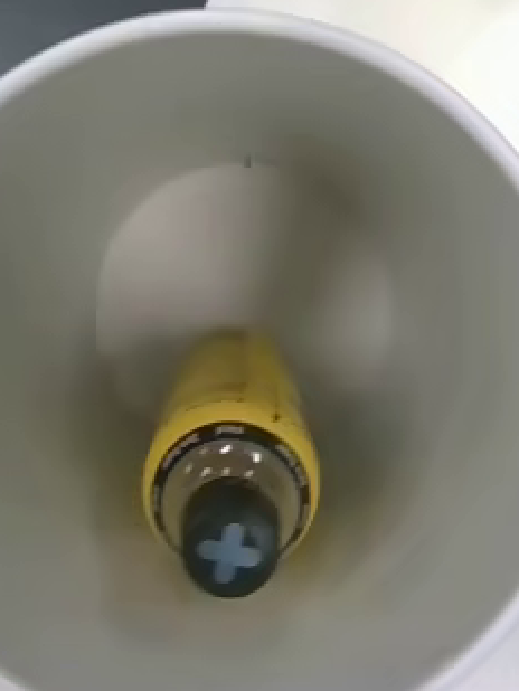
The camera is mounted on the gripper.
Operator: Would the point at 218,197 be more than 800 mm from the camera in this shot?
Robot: no
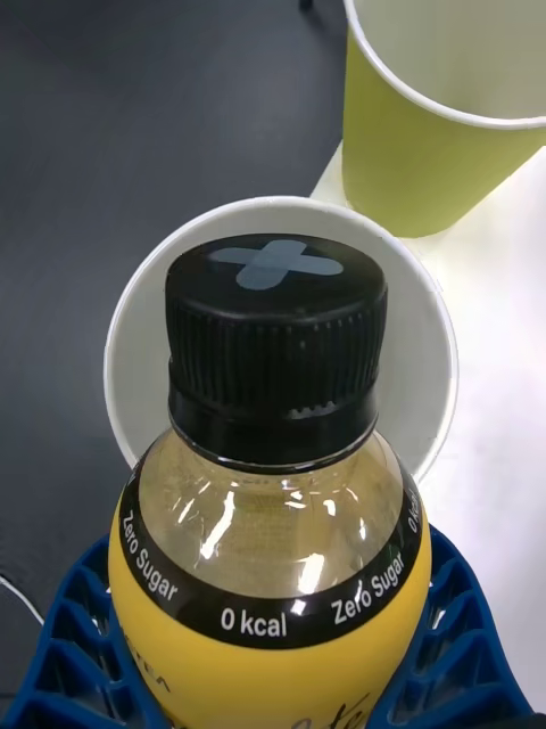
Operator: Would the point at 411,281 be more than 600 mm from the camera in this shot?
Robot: no
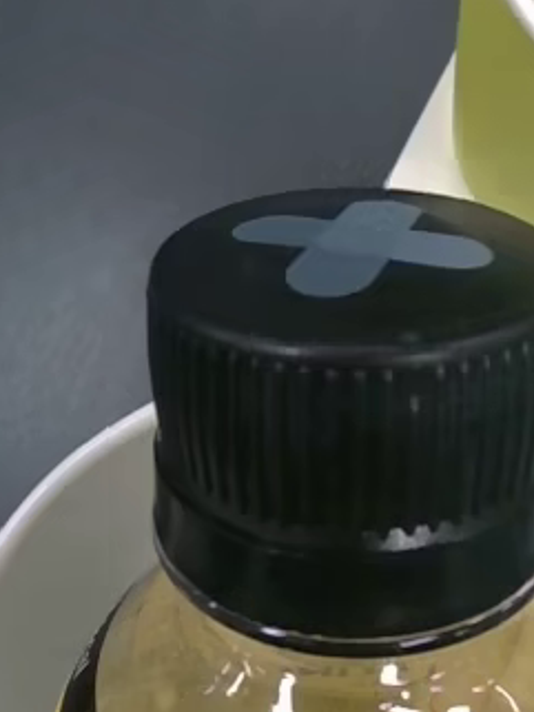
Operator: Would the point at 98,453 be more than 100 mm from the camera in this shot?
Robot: yes
